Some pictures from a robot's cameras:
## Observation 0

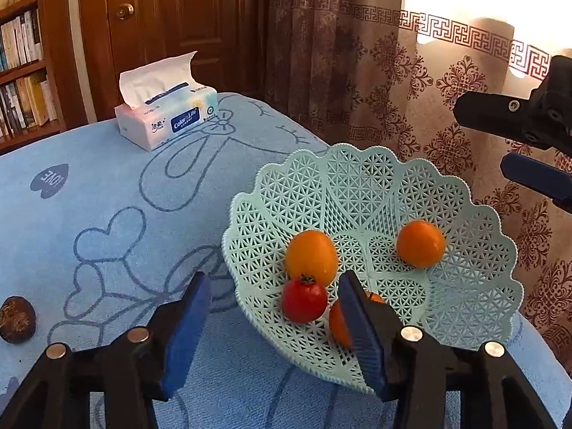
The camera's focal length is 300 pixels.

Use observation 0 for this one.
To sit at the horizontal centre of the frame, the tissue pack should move right.
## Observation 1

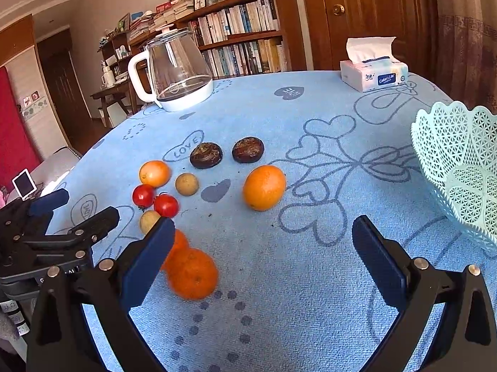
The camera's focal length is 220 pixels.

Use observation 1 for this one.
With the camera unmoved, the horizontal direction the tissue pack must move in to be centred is left.
